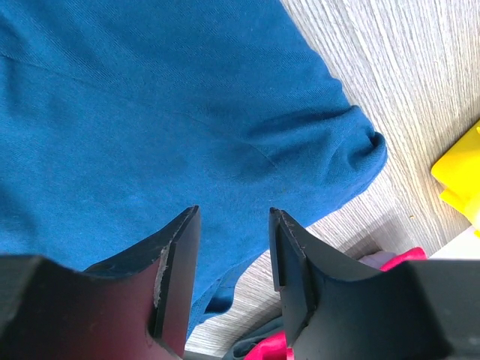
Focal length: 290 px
Prompt: Checking: how far is the cloth at (147, 109) from my camera right now? No need to be exact.
Response: about 14 cm

Prompt: Lateral offset, tool tip to the cloth at (147, 109)? No need to be exact.
Response: 4 cm to the left

